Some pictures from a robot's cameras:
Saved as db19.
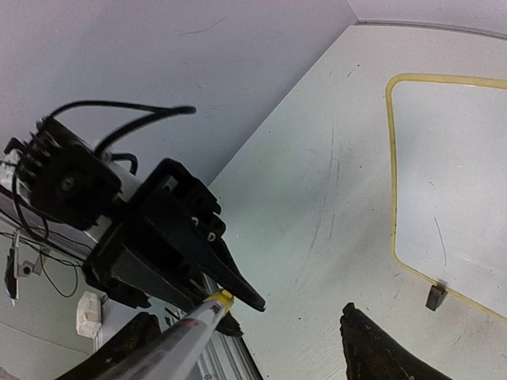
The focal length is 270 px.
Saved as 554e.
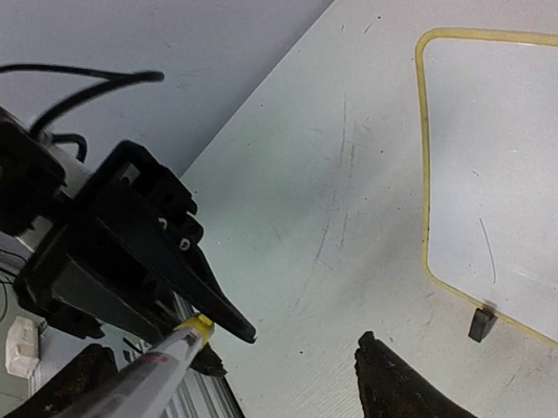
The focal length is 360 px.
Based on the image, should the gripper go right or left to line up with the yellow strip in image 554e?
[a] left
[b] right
b

